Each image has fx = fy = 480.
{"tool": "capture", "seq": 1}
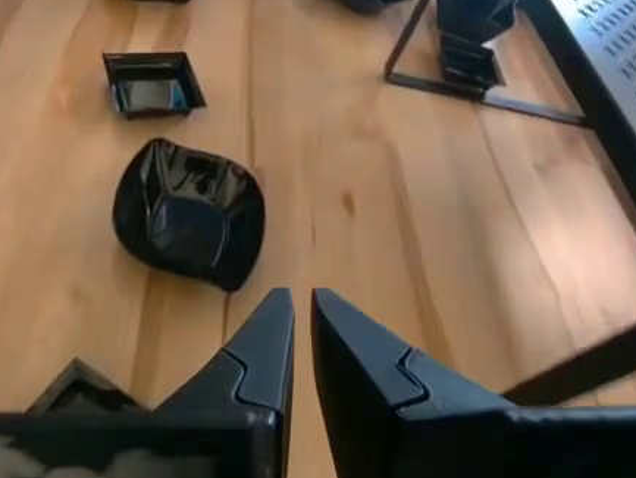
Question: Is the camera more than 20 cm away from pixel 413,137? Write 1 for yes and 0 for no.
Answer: 1

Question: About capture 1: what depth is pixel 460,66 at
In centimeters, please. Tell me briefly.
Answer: About 47.8 cm.

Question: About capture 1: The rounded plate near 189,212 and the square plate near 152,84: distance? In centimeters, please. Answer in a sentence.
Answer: I get 11.6 cm.

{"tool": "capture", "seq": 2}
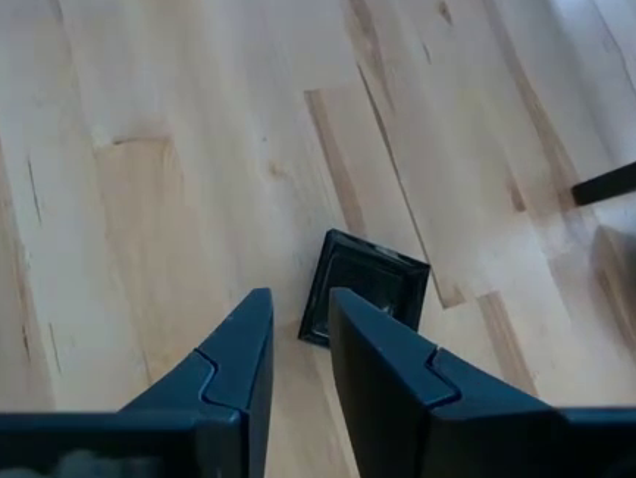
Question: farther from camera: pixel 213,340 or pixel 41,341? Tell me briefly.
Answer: Pixel 41,341.

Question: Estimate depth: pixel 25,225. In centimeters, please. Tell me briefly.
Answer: Close to 23.2 cm.

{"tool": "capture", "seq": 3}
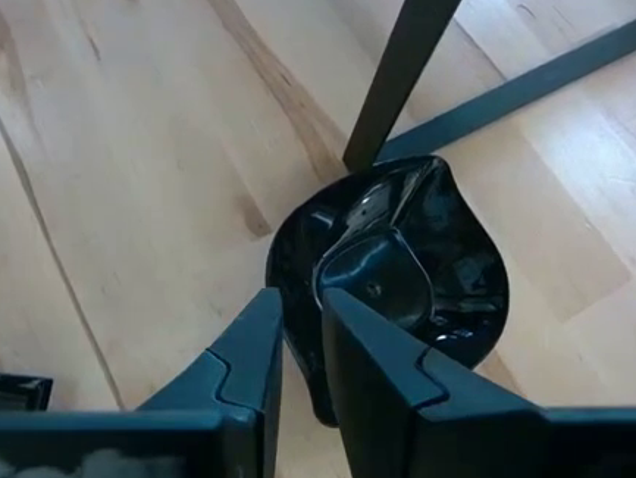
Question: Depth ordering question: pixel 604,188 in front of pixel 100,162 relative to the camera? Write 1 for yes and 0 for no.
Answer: 0

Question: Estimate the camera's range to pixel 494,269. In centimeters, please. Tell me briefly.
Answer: About 18.9 cm from the camera.

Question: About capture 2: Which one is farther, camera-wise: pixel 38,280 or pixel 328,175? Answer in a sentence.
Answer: My answer is pixel 328,175.

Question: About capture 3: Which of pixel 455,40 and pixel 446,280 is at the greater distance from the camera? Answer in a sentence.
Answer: Pixel 455,40 is further away.

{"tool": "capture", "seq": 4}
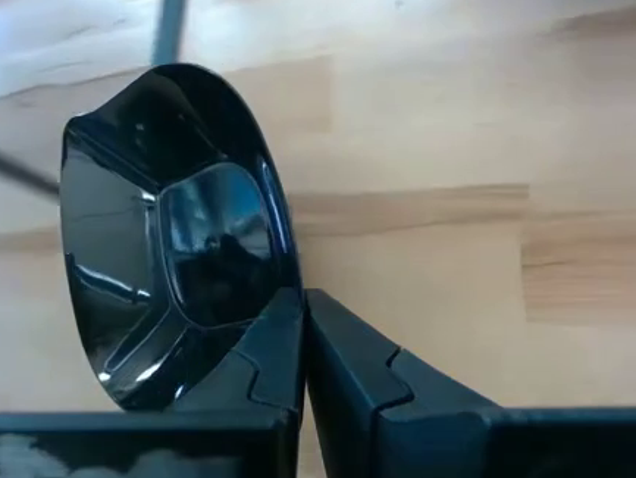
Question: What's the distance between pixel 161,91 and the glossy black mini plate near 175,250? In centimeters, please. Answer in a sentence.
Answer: My estimate is 4.5 cm.

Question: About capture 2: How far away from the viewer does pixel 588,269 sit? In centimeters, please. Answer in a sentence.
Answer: I'd estimate 34.5 cm.

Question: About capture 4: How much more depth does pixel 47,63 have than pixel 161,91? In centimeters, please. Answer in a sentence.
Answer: It's 16.5 cm deeper.

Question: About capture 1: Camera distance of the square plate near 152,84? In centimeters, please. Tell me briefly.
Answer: Looks like 33.0 cm.

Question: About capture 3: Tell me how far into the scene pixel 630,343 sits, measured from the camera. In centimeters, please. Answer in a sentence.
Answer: I'd estimate 21.7 cm.

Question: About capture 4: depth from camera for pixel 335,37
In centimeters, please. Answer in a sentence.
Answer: It's 24.3 cm away.

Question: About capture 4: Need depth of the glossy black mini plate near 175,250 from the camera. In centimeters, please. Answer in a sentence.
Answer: It's roughly 13.6 cm from the lens.

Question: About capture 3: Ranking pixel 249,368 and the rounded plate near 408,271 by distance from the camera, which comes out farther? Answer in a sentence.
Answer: The rounded plate near 408,271 is the more distant one.

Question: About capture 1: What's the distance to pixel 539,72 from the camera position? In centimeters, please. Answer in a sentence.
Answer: The depth is 53.4 cm.

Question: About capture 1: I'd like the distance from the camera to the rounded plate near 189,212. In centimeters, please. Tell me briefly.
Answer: 27.8 cm or so.

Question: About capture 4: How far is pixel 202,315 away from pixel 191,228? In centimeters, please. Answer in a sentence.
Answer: It's about 2.5 cm.

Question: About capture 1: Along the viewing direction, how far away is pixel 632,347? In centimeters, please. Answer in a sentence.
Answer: I'd estimate 17.9 cm.

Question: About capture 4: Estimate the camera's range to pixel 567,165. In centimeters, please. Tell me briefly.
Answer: 19.9 cm or so.

